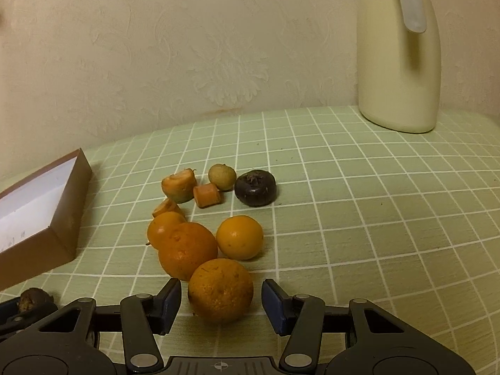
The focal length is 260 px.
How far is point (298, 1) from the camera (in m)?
0.295
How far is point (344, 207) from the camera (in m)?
0.216
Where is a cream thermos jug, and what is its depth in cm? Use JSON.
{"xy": [398, 29], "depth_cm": 19.8}
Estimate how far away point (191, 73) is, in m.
0.401
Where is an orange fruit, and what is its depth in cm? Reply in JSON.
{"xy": [239, 236], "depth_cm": 18.1}
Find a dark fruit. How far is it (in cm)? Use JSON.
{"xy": [255, 186], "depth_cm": 23.1}
